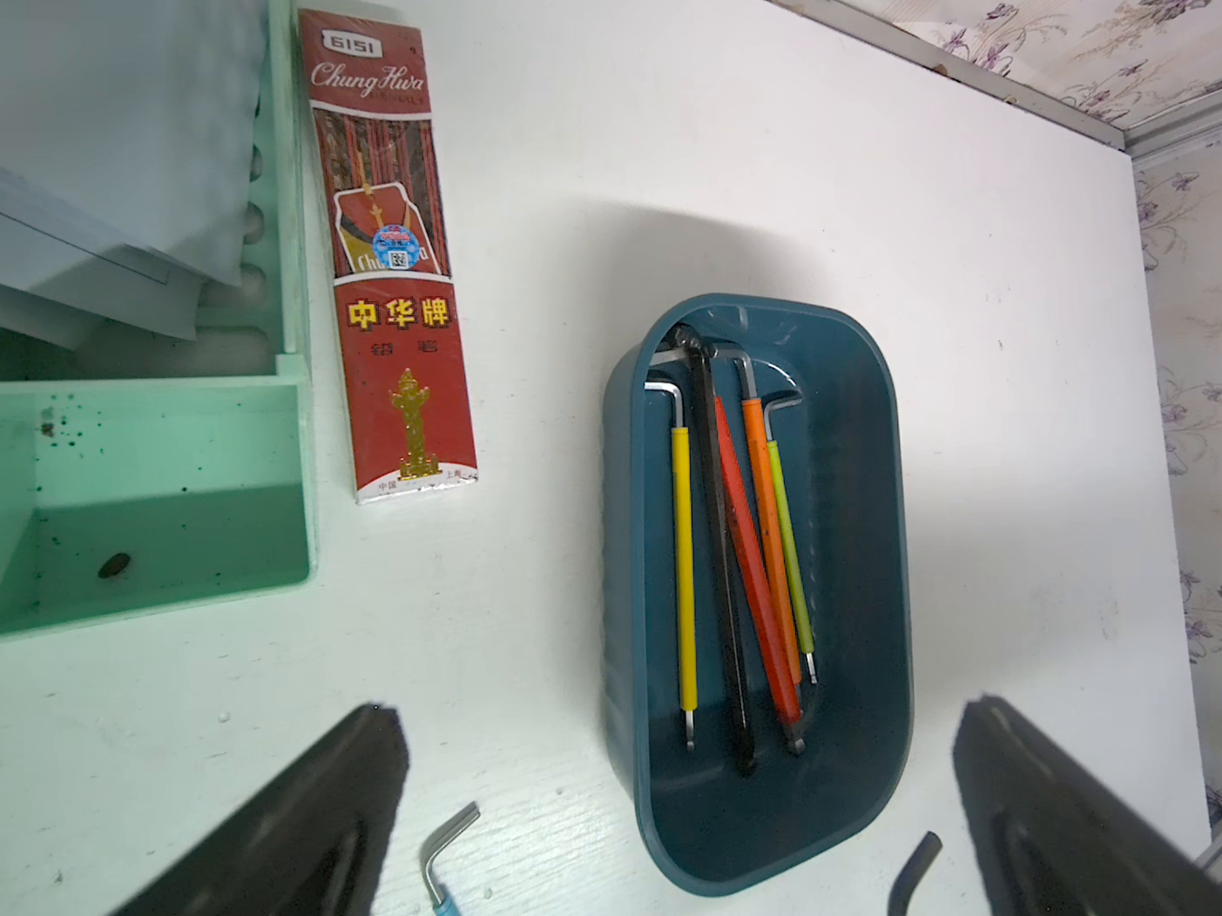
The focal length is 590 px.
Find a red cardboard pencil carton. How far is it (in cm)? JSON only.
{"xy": [366, 67], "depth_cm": 25.3}
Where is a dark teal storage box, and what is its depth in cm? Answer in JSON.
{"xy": [732, 829], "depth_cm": 27.8}
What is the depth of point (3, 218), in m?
0.150
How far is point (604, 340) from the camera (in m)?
0.317
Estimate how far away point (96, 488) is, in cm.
20.7
